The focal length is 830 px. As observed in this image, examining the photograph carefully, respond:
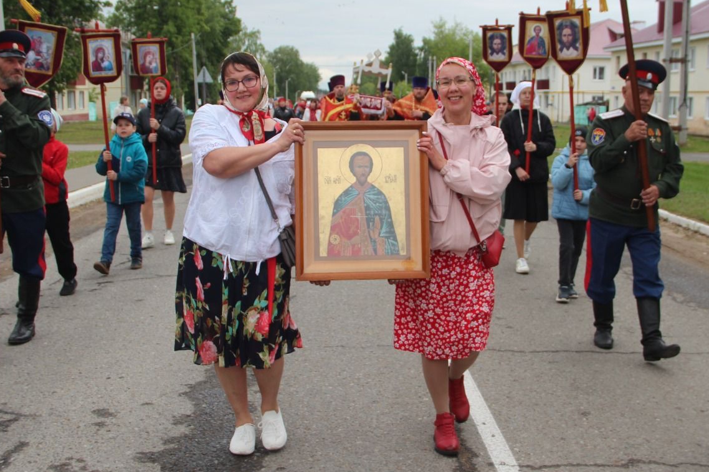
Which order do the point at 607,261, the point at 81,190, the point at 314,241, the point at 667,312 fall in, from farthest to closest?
the point at 81,190 > the point at 667,312 > the point at 607,261 > the point at 314,241

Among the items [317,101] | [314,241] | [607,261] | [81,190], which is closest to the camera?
[314,241]

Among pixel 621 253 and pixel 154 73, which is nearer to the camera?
pixel 621 253

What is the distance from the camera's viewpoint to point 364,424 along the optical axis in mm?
4607

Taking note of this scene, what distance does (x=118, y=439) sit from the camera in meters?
4.40

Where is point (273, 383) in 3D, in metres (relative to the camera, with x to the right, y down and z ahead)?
(-0.41, 0.75, 4.24)

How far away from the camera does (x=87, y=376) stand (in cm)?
547

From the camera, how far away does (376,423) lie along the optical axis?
4628mm

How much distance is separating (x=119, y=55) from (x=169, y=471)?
7.20 m

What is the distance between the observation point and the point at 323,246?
387 cm

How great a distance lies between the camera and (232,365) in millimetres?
4095

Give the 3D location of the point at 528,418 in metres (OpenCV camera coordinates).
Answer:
(0.99, 1.04, 4.70)

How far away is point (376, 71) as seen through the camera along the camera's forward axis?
42.2ft

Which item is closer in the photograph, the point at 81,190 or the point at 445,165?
the point at 445,165

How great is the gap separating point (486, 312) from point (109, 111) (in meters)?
73.3

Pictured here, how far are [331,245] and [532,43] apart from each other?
7.18 m

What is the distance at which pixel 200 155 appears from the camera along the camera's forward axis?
3870mm

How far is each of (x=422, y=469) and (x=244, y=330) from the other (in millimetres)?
1094

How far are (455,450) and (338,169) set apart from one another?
1.54 m

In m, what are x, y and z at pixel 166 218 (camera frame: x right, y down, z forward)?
(-2.37, -0.23, 10.51)

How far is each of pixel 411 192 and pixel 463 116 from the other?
0.49 metres

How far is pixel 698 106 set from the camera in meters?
45.7

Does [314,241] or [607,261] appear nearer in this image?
[314,241]
